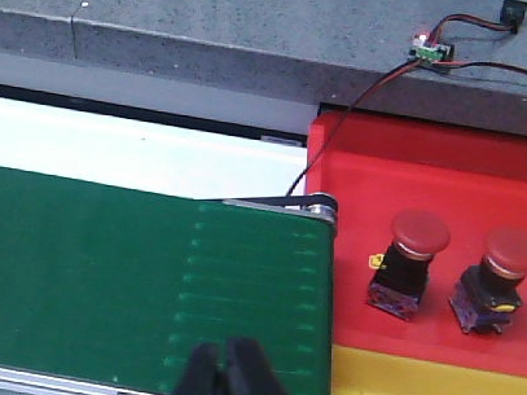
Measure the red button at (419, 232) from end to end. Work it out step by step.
Physical size ≈ 3.6 cm
Endpoints: (392, 232), (448, 232)
Apparent size = 448 − 392 = 56 px
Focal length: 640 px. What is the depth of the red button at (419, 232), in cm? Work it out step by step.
Depth = focal length × physical size / apparent size = 640 × 3.6 / 56 = 41.1 cm
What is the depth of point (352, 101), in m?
0.545
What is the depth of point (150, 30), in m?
0.534
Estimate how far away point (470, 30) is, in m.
0.583
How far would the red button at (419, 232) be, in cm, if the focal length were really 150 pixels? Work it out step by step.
Depth = focal length × physical size / apparent size = 150 × 3.6 / 56 = 9.6 cm
